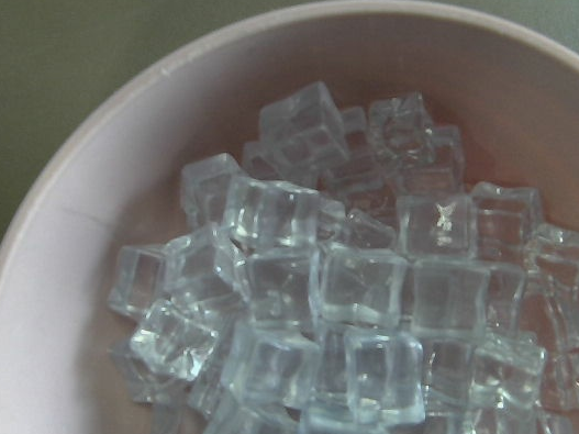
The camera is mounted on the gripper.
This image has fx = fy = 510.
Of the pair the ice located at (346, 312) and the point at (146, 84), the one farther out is the ice located at (346, 312).
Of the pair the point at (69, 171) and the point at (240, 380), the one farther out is the point at (240, 380).
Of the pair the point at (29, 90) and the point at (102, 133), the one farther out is the point at (29, 90).
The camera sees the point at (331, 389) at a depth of 159 mm.
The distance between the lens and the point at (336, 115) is 172 mm.
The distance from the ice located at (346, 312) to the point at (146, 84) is 93 mm.
